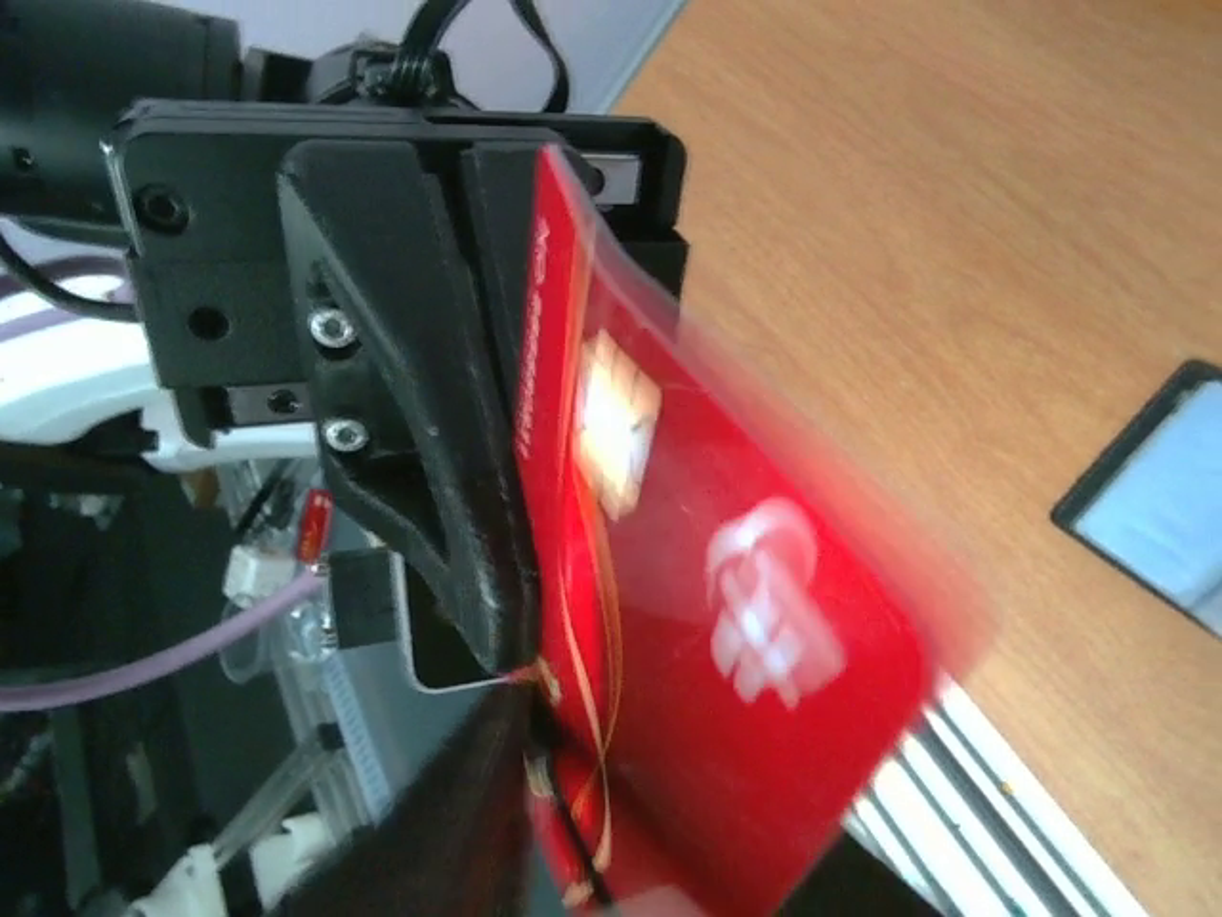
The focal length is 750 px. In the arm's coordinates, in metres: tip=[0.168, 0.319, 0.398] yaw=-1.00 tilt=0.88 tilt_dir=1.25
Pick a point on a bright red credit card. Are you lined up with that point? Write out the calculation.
Bright red credit card: pixel (753, 625)
Spot straight below the gripper: (610, 719)
Error right in the picture ≈ 0.035 m
Error up in the picture ≈ 0.013 m
Picture right, in the arm's axes = (cos(yaw), sin(yaw)) = (cos(-1.00), sin(-1.00)) = (0.540, -0.841)
Picture up, in the arm's axes = (-sin(yaw), cos(yaw)) = (0.841, 0.540)
Move = error right × picture right + error up × picture up = 0.035 × (0.540, -0.841) + 0.013 × (0.841, 0.540) = (0.030, -0.022) m
New position = tip + move = (0.168, 0.319) + (0.030, -0.022) = (0.198, 0.297) m
Length of the move = √(0.030² + (-0.022)²) = 0.037 m
Lined up (within 0.02 m)? 0.037 ≥ 0.02, so no
